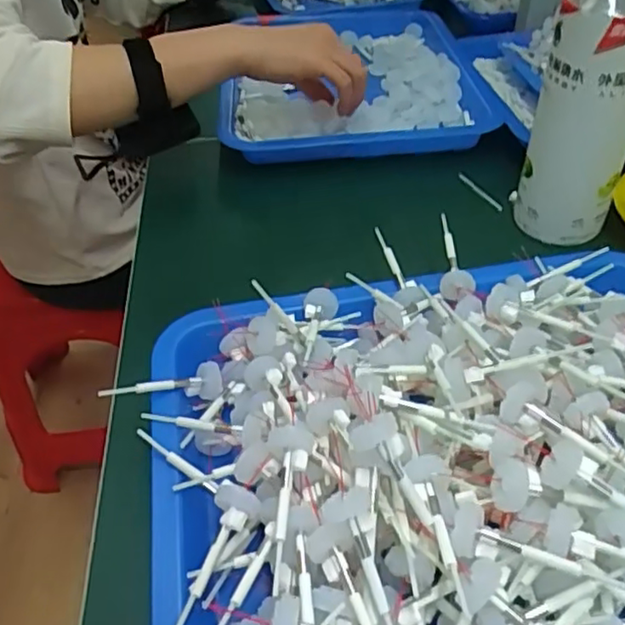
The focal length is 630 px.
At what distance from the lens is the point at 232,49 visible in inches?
20.42

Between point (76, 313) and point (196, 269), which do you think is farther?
point (76, 313)

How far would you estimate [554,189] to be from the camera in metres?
0.47

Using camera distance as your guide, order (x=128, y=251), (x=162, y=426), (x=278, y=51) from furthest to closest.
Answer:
(x=128, y=251), (x=278, y=51), (x=162, y=426)

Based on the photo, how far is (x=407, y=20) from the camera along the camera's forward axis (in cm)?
78.8

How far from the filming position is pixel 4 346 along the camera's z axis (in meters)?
0.99

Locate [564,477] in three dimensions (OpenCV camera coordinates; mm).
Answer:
(102, 66, 262)

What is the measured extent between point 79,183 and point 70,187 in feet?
0.04

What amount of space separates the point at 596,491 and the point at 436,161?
15.18 inches

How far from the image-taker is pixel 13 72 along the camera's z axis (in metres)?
0.46

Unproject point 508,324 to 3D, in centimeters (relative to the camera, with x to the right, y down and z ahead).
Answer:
(11.2, 0.6, 36.6)

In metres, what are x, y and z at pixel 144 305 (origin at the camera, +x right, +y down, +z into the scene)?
(-0.179, -0.008, 0.677)

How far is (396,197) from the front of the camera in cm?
58.7

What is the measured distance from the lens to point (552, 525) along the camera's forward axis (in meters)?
0.26

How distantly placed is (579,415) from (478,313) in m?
0.09

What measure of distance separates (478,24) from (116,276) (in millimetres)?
563

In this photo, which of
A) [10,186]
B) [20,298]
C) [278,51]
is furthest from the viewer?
[20,298]

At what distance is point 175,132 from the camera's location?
0.54 metres

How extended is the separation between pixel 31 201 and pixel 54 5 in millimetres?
222

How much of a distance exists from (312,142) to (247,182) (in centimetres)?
7.6

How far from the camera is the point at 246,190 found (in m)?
0.59

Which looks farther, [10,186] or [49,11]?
[10,186]

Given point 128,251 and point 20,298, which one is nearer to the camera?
point 128,251
